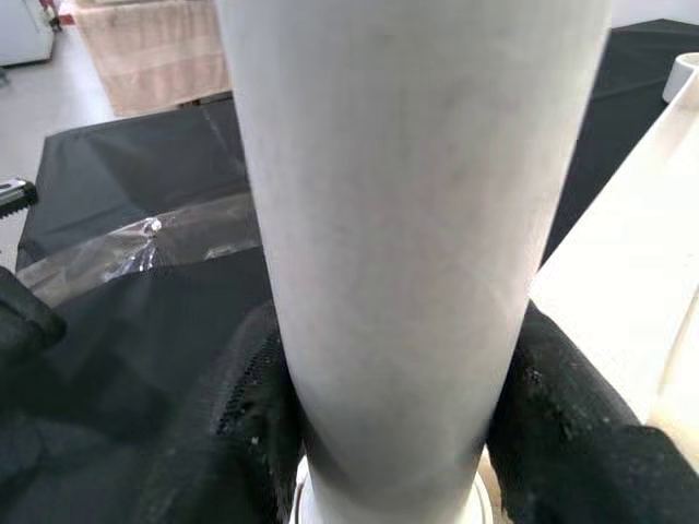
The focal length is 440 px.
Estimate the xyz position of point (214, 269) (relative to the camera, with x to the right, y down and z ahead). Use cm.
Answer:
(-8.0, 0.6, 26.6)

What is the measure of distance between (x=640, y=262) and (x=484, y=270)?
0.222 meters

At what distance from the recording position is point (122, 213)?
1.050 feet

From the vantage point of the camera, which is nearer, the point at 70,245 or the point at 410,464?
the point at 410,464

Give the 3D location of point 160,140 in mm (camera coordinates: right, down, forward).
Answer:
(-174, -110, 409)

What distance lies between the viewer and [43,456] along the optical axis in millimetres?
179

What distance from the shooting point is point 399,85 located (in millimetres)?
43

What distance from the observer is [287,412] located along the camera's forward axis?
0.218ft

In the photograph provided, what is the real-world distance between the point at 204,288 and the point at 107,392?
0.073 metres

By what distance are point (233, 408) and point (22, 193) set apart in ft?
0.748

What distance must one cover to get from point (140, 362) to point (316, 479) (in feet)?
0.548

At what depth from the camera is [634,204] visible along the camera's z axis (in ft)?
0.871

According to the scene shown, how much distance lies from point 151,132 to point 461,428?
436 millimetres

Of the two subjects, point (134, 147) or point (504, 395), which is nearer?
point (504, 395)

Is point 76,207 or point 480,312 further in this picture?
point 76,207

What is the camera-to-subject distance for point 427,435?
61mm

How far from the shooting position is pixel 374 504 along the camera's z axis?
0.233 ft

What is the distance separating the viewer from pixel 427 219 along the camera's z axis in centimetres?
4.9

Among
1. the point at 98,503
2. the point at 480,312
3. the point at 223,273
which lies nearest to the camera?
the point at 480,312

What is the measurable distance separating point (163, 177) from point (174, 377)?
205 mm

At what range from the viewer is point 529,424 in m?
0.062

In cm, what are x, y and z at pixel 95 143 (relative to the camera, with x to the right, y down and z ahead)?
(-23.4, -10.7, 40.9)

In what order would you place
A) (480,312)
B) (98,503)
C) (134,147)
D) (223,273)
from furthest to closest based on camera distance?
(134,147) → (223,273) → (98,503) → (480,312)
